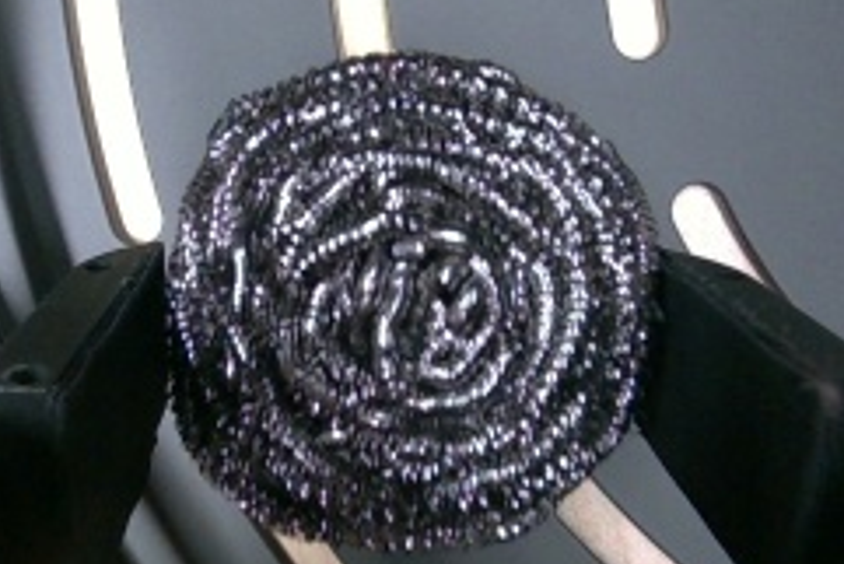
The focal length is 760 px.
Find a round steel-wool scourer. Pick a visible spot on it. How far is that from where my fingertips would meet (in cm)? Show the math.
Where the fingertips would meet: at (384, 282), depth ~ 11.2 cm
Round steel-wool scourer: at (411, 267), depth ~ 7.3 cm
Forward = object depth - fingertip depth = 7.3 - 11.2 = -3.9 cm
Right of the fingertips ~ -0.1 cm
Down from the fingertips ~ -0.4 cm
Distance = sqrt(forward**2 + right**2 + down**2) = sqrt((-3.9)**2 + (-0.1)**2 + (-0.4)**2) = 3.9 cm
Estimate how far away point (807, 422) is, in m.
0.06
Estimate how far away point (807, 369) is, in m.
0.07
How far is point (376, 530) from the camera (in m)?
0.08
